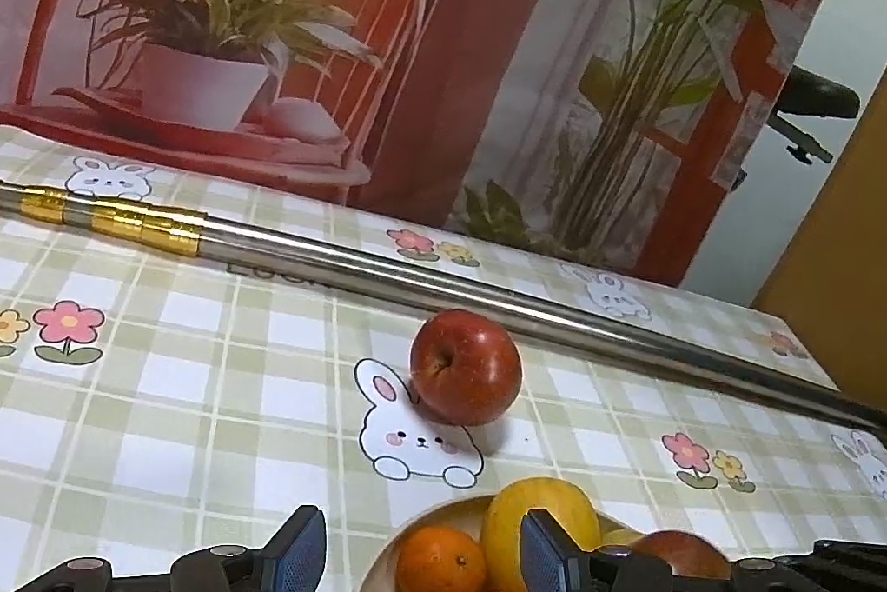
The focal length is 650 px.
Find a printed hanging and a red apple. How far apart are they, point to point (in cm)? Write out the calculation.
Printed hanging: at (275, 7), depth ≈ 58.8 cm
Red apple: at (466, 368), depth ≈ 34.6 cm
Offset in the image plane ≈ 41.0 cm
Depth offset = 58.8 - 34.6 = 24.2 cm
Distance = sqrt(offset in the image plane^2 + depth offset^2) = sqrt(41.0^2 + 24.2^2) = 47.6 cm
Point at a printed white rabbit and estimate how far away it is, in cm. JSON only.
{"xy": [419, 437], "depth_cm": 35.8}
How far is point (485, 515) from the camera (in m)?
0.297
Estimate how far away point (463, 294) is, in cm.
45.4
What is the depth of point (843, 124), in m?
0.981
